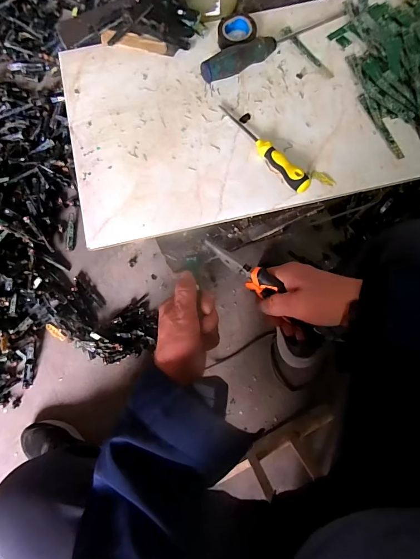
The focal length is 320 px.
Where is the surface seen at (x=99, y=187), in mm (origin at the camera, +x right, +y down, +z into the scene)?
(-136, -113, 390)

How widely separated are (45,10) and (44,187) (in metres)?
0.569

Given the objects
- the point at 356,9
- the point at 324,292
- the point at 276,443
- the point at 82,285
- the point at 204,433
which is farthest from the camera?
the point at 82,285

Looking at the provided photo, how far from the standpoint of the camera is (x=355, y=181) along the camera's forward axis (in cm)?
39.4

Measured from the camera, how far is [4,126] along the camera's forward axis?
84.1cm

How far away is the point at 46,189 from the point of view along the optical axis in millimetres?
805

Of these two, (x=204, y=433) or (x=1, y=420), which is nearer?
(x=204, y=433)

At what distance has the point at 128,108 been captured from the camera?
411 millimetres

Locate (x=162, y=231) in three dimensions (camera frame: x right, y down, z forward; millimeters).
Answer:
(-57, -58, 382)

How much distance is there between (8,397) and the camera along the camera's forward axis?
74.5 cm

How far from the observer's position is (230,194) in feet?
1.282

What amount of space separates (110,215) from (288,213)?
21.7cm

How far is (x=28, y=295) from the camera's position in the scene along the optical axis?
2.484 feet

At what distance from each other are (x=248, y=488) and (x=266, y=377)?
23.0cm

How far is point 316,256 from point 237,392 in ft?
1.260

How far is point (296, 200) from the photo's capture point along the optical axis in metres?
0.390

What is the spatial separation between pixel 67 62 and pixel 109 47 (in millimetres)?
60

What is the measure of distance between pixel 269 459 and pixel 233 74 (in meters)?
0.730

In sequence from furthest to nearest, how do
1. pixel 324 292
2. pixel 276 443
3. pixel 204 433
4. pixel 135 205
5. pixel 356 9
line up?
pixel 276 443, pixel 356 9, pixel 135 205, pixel 324 292, pixel 204 433

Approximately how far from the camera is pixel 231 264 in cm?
37.7

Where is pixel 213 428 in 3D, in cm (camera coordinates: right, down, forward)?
(0.3, 12.9, 28.0)

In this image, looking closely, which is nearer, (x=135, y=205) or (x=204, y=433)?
(x=204, y=433)

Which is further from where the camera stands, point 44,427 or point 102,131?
point 44,427
